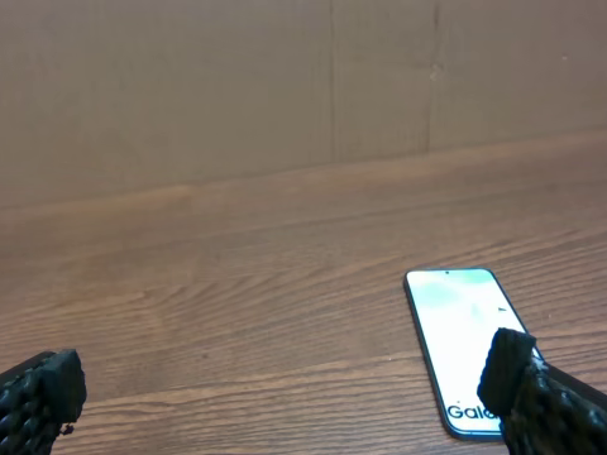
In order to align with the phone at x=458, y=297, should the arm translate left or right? Right.
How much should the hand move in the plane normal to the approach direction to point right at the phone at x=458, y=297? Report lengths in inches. 6.2 inches to the right, then 5.1 inches down.
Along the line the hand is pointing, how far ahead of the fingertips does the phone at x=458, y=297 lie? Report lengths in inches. Approximately 8.3 inches.
